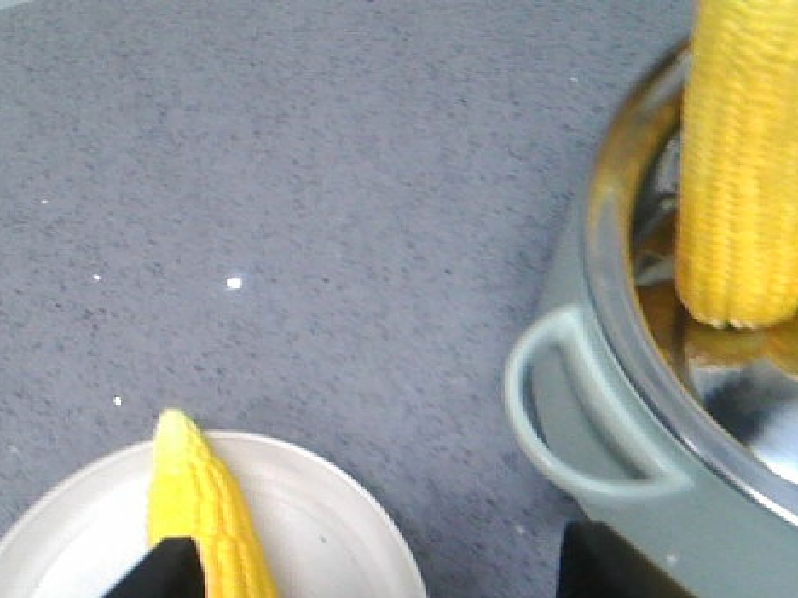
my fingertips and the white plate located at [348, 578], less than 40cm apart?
Yes.
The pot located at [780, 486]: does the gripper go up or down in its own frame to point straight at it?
In the tool frame, pointing straight at the pot located at [780, 486] requires the gripper to move down.
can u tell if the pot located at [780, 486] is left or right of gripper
That's right.
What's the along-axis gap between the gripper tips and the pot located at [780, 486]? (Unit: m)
Around 0.114m forward.
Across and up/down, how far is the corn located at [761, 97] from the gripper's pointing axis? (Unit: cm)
The gripper should go 12.8cm to the right and 5.2cm up.
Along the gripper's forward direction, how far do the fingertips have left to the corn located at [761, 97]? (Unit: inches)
The corn located at [761, 97] is 7.5in ahead.
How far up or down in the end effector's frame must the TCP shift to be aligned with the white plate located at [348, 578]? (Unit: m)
Move 0.146m down.
